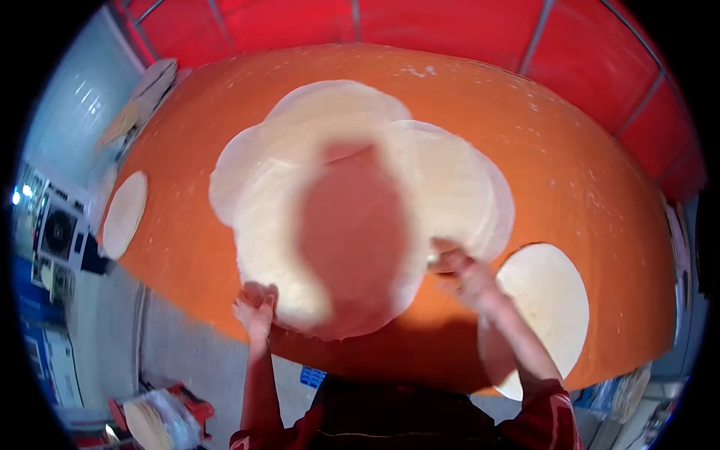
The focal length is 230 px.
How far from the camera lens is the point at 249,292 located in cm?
45.2

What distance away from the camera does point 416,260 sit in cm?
46.0

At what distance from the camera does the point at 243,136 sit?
59.3cm

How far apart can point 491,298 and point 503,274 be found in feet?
0.595

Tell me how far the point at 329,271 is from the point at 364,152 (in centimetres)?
30.4

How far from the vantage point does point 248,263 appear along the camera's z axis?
483 mm

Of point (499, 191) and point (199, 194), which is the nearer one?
point (499, 191)

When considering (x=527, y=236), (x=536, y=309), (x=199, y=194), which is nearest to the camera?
(x=536, y=309)

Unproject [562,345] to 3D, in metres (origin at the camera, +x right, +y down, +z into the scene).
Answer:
(0.510, 0.265, 0.376)

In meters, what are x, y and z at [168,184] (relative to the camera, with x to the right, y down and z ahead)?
(-0.709, -0.209, 0.593)

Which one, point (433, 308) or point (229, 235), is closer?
point (433, 308)

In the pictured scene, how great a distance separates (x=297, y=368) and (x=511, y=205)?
1348mm

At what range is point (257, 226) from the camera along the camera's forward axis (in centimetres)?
50.9

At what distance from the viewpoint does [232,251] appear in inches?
19.56

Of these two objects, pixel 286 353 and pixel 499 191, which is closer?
pixel 286 353

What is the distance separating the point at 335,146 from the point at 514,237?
504 millimetres

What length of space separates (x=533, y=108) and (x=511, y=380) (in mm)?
942

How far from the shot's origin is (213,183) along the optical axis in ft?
1.836

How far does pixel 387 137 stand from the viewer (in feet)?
1.809

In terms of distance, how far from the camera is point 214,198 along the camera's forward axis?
0.548 m

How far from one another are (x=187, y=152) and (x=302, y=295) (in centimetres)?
73.4

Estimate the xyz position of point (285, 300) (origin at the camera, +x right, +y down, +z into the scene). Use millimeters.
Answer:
(-163, 122, 452)

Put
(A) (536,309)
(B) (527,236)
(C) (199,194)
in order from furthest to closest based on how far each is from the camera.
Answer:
(C) (199,194), (B) (527,236), (A) (536,309)
